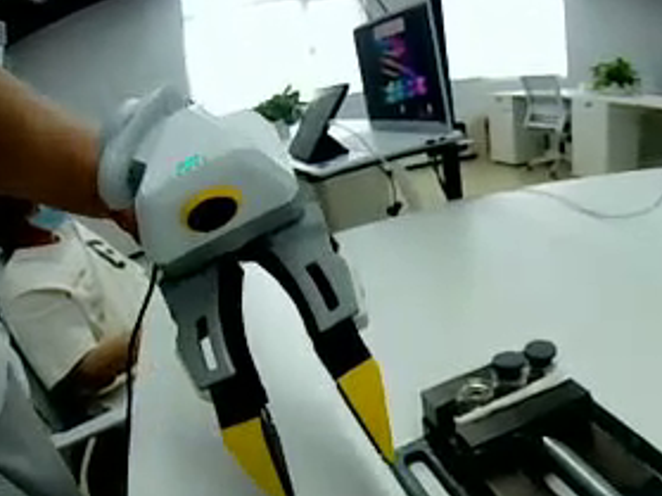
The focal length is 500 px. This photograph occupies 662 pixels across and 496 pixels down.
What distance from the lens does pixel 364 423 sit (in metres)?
0.23

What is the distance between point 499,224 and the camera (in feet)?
2.23

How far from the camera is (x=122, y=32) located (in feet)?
12.58

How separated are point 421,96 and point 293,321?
0.54 meters

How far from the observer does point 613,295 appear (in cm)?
42.6

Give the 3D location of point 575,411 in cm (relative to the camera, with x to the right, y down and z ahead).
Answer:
(13.1, 8.6, 23.8)

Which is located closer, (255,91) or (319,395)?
(319,395)

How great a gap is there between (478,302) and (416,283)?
3.48 inches

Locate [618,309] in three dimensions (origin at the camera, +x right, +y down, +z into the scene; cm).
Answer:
(25.6, 4.7, 39.9)

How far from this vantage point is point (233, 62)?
13.587ft

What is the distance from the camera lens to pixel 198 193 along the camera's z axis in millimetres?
205

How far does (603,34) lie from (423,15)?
4.97 meters

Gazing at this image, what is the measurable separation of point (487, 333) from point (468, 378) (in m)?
0.14

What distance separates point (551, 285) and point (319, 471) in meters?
0.31

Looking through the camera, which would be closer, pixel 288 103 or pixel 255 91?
pixel 288 103

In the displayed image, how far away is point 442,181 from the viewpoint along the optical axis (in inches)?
40.51

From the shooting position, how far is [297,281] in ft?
0.82

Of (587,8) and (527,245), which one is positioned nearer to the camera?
(527,245)

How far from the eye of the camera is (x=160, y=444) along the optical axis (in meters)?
0.37

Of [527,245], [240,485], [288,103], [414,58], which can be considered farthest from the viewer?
[288,103]

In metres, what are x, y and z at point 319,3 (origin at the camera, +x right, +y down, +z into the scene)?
(-0.246, -2.201, 4.165)

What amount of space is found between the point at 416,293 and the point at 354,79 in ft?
13.77

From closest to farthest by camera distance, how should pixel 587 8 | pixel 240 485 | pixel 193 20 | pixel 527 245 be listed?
1. pixel 240 485
2. pixel 527 245
3. pixel 193 20
4. pixel 587 8
